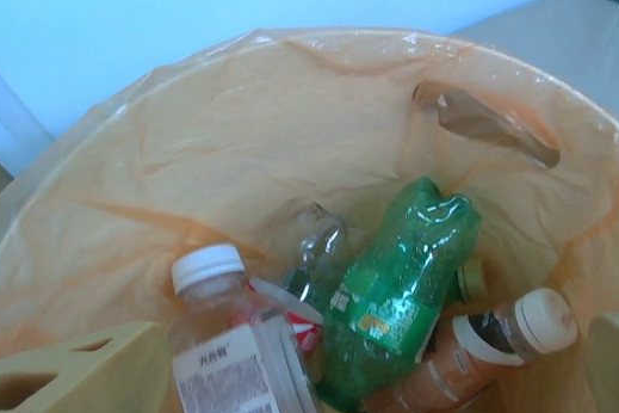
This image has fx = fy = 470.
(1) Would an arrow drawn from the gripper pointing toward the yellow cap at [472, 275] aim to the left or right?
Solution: right
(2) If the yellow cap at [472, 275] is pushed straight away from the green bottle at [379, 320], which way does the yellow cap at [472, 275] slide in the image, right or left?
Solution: right
